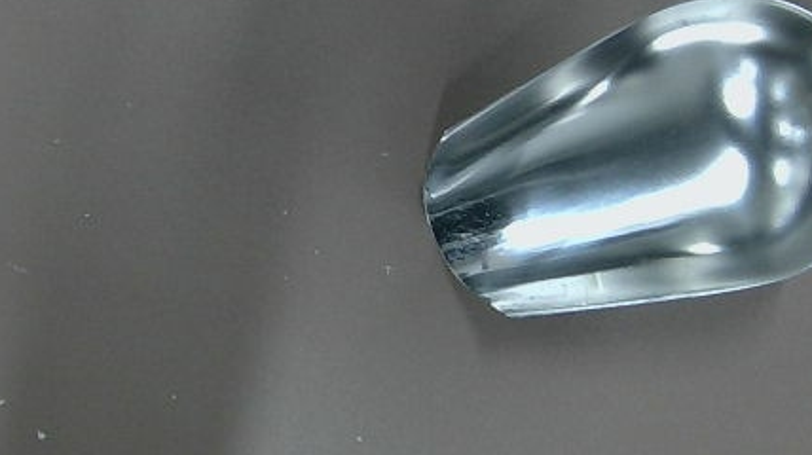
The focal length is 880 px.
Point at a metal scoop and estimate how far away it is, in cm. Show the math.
Location: (699, 156)
Opposite edges: (644, 20), (678, 296)
Size in the image = √((678 − 644)² + (296 − 20)²) = 278 px
True size ≈ 9.6 cm
Depth = focal length × true size ÷ size in the image = 880 × 9.6 ÷ 278 = 30.4 cm
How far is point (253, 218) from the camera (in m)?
0.33
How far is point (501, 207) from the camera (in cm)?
31.3
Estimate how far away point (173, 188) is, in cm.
33.0
